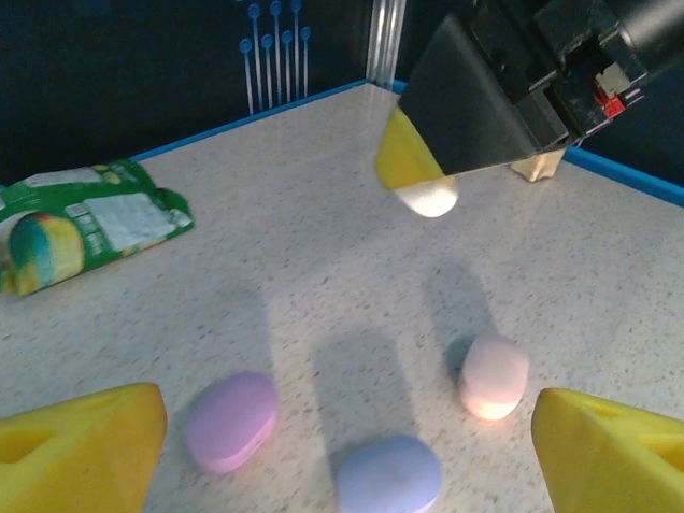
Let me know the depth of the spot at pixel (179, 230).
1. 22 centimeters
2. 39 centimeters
2
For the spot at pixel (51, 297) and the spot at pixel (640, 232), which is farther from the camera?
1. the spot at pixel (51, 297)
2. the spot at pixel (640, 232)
2
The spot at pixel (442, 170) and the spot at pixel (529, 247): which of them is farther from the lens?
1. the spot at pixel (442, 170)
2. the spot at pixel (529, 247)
2
